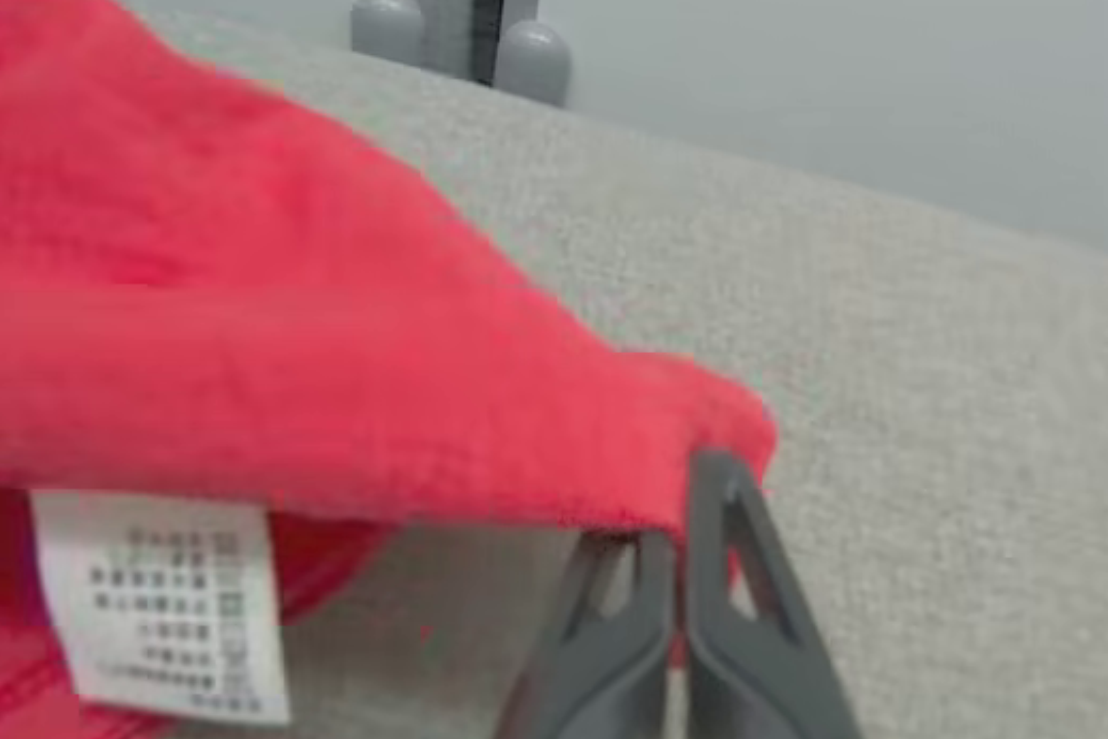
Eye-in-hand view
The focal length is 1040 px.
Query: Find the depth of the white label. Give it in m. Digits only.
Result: 0.112
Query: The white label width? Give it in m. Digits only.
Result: 0.027
